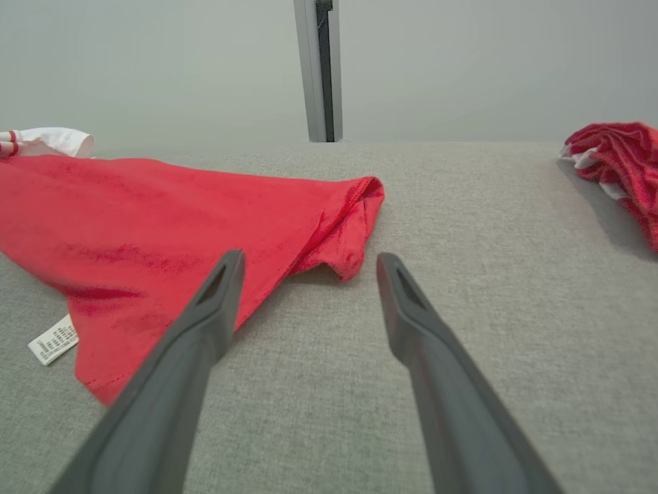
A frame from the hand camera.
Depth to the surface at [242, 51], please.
around 60.0 centimeters
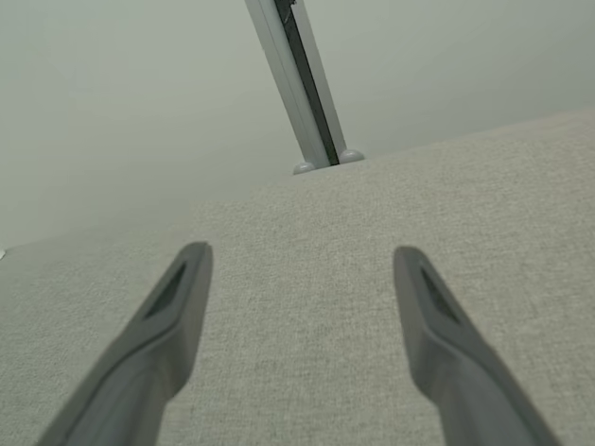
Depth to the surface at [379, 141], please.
around 70.9 centimeters
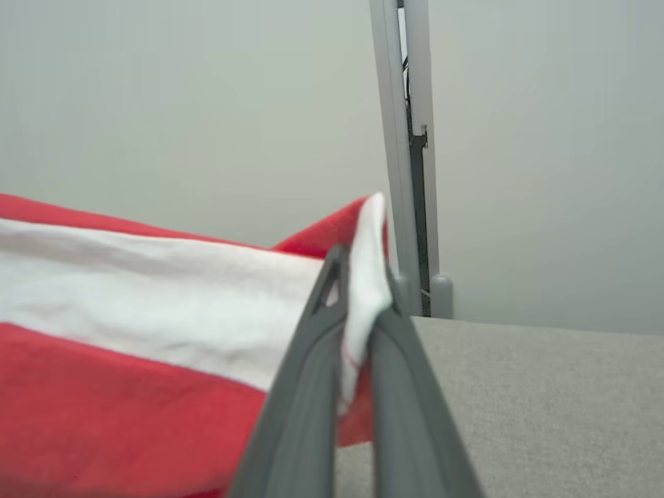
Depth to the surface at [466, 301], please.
around 67.9 centimeters
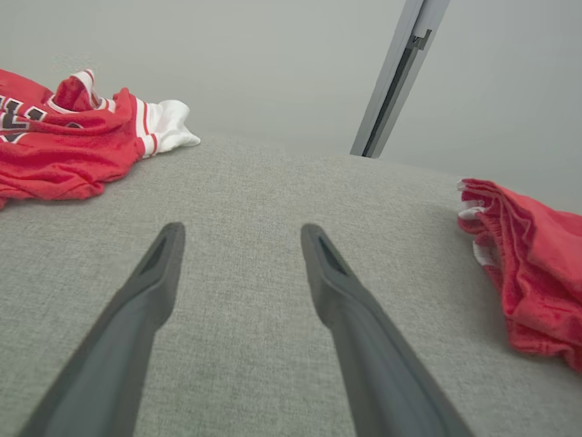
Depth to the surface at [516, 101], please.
around 66.2 centimeters
